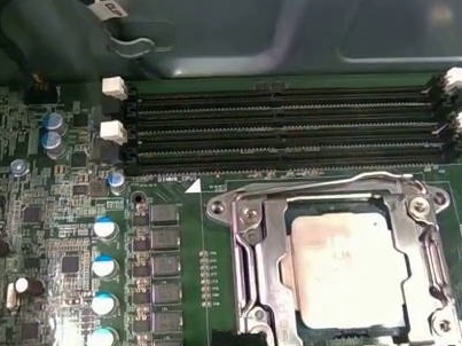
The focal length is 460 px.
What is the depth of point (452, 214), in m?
0.193
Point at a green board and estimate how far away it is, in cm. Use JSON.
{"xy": [17, 186], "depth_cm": 19.1}
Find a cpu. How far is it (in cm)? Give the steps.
Position in the image: (344, 264)
Edges: (347, 212), (350, 327)
Size in pixels = √((350 − 347)² + (327 − 212)²) = 115 px
Physical size ≈ 4.5 cm
Distance from the camera = focal length × physical size / size in pixels = 460 × 4.5 / 115 = 18.0 cm
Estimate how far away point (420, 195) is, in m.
0.190
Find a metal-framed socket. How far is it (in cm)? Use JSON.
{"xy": [247, 243], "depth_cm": 18.1}
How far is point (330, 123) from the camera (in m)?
0.204
